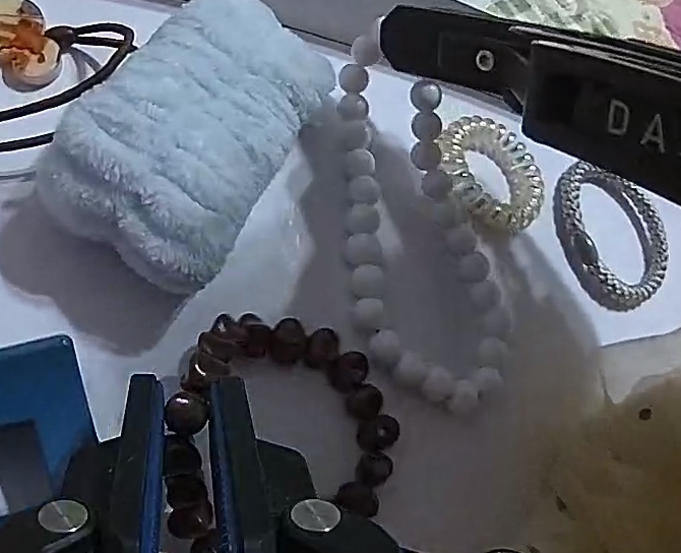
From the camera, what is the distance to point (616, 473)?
16.2 centimetres

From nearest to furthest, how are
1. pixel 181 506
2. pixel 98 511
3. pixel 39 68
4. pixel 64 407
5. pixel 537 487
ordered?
pixel 98 511 < pixel 64 407 < pixel 181 506 < pixel 39 68 < pixel 537 487

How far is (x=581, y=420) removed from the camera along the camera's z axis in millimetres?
174

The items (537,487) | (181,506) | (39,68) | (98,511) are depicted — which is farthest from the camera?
(537,487)

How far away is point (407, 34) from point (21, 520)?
0.149 meters

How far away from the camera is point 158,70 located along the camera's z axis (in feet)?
0.437

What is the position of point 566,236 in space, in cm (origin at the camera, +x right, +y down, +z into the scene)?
(8.4, -1.4, 22.1)

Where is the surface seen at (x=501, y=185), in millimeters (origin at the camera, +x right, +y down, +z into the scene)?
(59, -31, 218)

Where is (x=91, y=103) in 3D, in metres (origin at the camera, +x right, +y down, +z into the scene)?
(-0.053, -0.038, 0.125)

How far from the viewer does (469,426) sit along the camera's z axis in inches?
7.13

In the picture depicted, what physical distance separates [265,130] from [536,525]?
0.130 meters

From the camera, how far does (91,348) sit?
14.6 cm

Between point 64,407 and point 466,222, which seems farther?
point 466,222

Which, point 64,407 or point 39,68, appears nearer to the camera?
point 64,407

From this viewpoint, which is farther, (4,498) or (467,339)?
(467,339)

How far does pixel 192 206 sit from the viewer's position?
0.131 m

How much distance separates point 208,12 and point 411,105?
89 mm

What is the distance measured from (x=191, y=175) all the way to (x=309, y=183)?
6.0 centimetres

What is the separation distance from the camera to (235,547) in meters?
0.078

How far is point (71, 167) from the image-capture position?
0.407 ft

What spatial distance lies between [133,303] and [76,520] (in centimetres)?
8.6

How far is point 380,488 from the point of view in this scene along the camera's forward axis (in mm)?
164

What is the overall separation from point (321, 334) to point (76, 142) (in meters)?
0.079
